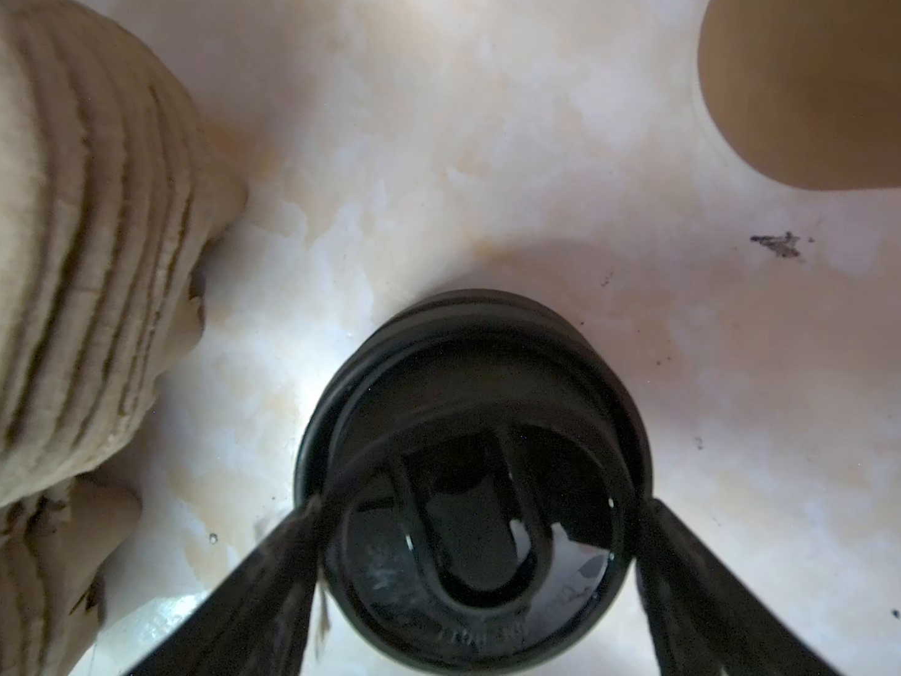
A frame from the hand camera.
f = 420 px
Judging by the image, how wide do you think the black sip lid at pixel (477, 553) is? 7.7 cm
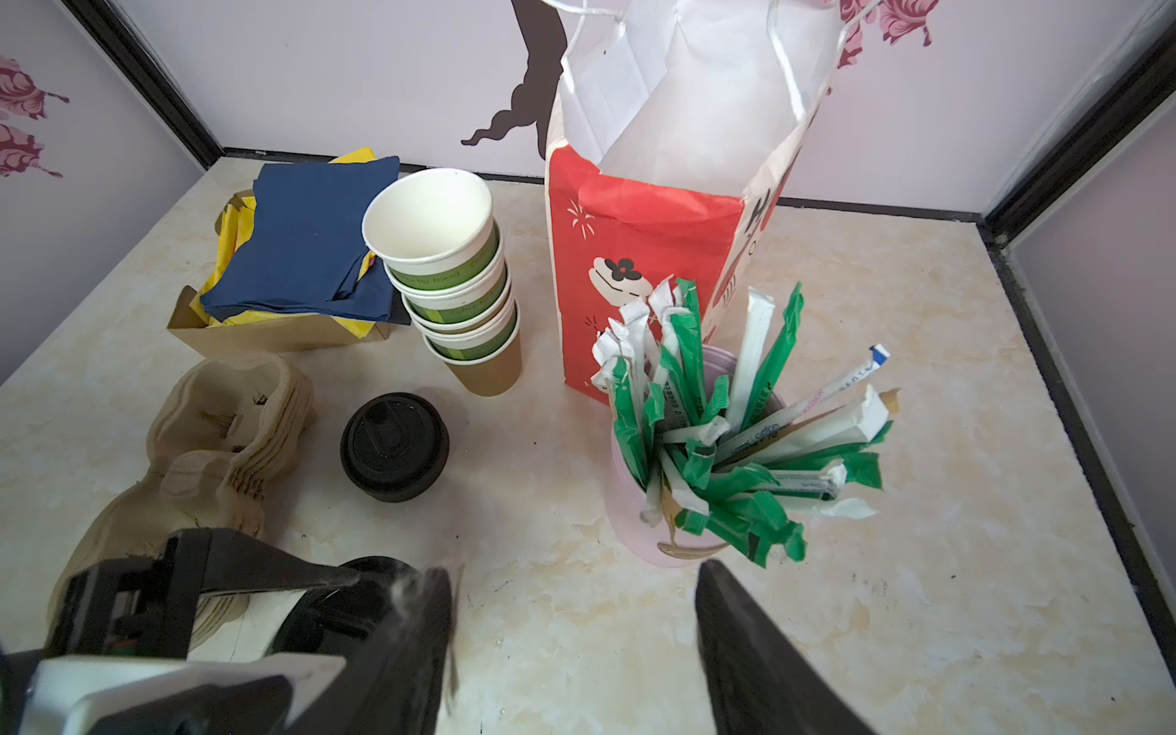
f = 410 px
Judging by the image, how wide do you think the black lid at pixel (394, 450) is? 8.9 cm
